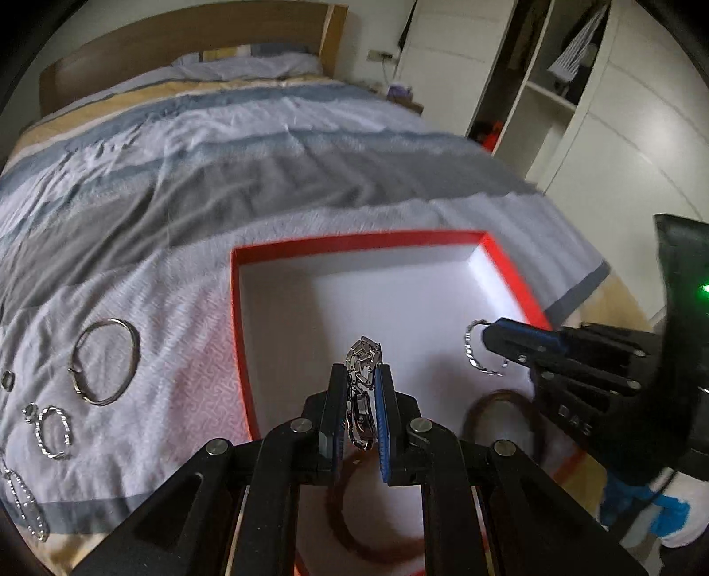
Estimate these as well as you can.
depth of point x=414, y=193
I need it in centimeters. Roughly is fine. 31 centimeters.
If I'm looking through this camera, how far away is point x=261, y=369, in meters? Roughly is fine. 0.15 meters.
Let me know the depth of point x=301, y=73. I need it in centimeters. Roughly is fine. 92 centimeters.
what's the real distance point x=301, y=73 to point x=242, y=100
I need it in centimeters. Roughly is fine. 64 centimeters.
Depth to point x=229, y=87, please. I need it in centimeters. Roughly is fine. 71 centimeters.
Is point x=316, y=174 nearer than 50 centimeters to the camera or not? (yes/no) Yes.
